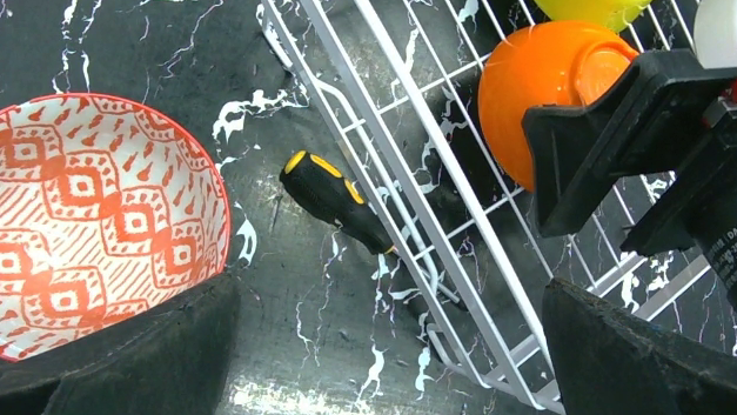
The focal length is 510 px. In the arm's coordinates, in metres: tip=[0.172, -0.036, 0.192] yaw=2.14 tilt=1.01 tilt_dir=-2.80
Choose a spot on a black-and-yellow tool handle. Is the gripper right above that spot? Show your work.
Black-and-yellow tool handle: pixel (314, 183)
Going straight down, the gripper lands at: (292, 280)
Error right in the image: about 0.007 m
Error up in the image: about 0.057 m
Image right, in the arm's axes = (cos(yaw), sin(yaw)) = (cos(2.14), sin(2.14)) = (-0.539, 0.842)
Image up, in the arm's axes = (-sin(yaw), cos(yaw)) = (-0.842, -0.539)
Move = error right * image right + error up * image up = 0.007 * (-0.539, 0.842) + 0.057 * (-0.842, -0.539) = (-0.052, -0.025) m
New position = tip + move = (0.172, -0.036) + (-0.052, -0.025) = (0.120, -0.061) m
Length of the move = sqrt((-0.052)^2 + (-0.025)^2) = 0.058 m
Lined up (within 0.02 m)? 0.058 >= 0.02, so no
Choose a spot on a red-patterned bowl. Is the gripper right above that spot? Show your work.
Red-patterned bowl: pixel (72, 215)
Going straight down, the gripper lands at: (292, 280)
Error right in the image: about -0.115 m
Error up in the image: about 0.032 m
Image right, in the arm's axes = (cos(yaw), sin(yaw)) = (cos(2.14), sin(2.14)) = (-0.539, 0.842)
Image up, in the arm's axes = (-sin(yaw), cos(yaw)) = (-0.842, -0.539)
Move = error right * image right + error up * image up = -0.115 * (-0.539, 0.842) + 0.032 * (-0.842, -0.539) = (0.035, -0.114) m
New position = tip + move = (0.172, -0.036) + (0.035, -0.114) = (0.207, -0.150) m
Length of the move = sqrt(0.035^2 + (-0.114)^2) = 0.119 m
Lined up (within 0.02 m)? 0.119 >= 0.02, so no
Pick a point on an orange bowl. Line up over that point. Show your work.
Orange bowl: pixel (557, 64)
Going straight down, the gripper lands at: (292, 280)
Error right in the image: about 0.131 m
Error up in the image: about 0.124 m
Image right, in the arm's axes = (cos(yaw), sin(yaw)) = (cos(2.14), sin(2.14)) = (-0.539, 0.842)
Image up, in the arm's axes = (-sin(yaw), cos(yaw)) = (-0.842, -0.539)
Move = error right * image right + error up * image up = 0.131 * (-0.539, 0.842) + 0.124 * (-0.842, -0.539) = (-0.175, 0.043) m
New position = tip + move = (0.172, -0.036) + (-0.175, 0.043) = (-0.003, 0.007) m
Length of the move = sqrt((-0.175)^2 + 0.043^2) = 0.180 m
Already lined up (within 0.02 m)? 0.180 >= 0.02, so no
